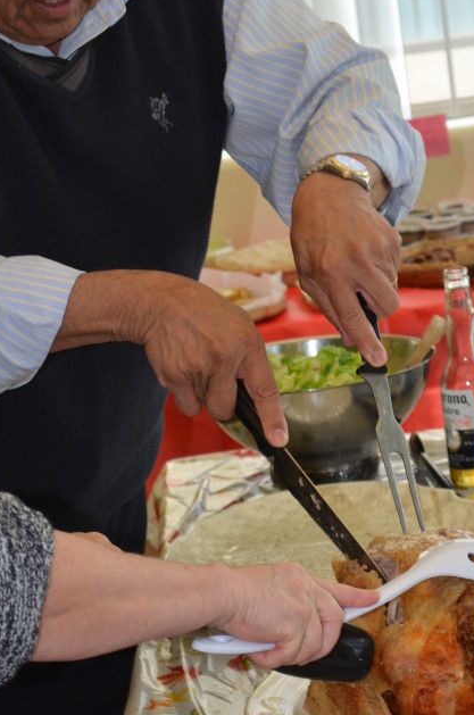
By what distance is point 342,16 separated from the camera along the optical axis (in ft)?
16.1

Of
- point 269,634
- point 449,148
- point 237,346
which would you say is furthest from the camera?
point 449,148

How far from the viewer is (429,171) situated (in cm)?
468

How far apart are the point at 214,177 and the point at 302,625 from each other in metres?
1.14

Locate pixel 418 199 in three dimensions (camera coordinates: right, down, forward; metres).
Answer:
(0.69, -0.60, 4.67)

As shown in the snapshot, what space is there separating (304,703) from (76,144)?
36.2 inches

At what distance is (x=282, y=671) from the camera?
3.23 ft

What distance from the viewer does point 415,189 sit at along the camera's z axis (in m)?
1.82

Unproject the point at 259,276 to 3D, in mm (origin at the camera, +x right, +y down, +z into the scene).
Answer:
(69, -244, 3728)

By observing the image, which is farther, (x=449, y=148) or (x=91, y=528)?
(x=449, y=148)

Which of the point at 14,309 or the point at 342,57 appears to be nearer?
the point at 14,309

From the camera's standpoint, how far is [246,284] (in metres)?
3.65

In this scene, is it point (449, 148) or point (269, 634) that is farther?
point (449, 148)

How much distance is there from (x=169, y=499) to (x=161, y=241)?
48cm

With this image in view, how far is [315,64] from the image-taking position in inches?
73.1

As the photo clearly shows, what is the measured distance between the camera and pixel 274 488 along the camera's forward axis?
80.8 inches

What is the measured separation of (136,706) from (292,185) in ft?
2.93

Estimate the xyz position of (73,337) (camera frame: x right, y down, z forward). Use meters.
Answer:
(-0.20, -0.03, 1.52)

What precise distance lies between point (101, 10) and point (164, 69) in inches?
5.2

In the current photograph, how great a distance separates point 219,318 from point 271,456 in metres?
0.17

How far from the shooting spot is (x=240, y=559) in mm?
1623

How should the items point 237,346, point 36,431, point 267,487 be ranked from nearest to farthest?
point 237,346 → point 36,431 → point 267,487

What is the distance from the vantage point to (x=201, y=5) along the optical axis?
6.26ft
